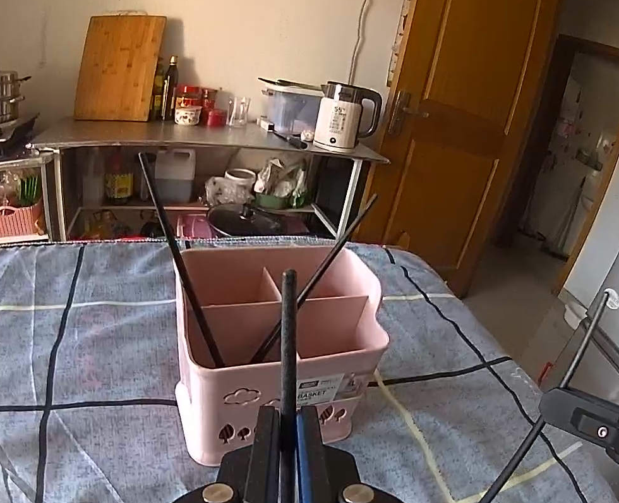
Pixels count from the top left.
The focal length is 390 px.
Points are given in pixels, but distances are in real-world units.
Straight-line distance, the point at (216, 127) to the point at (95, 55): 0.59 m.
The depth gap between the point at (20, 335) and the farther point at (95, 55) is 0.87 m.
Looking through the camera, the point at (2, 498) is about 0.18 m away.
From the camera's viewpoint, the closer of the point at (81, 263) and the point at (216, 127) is the point at (81, 263).
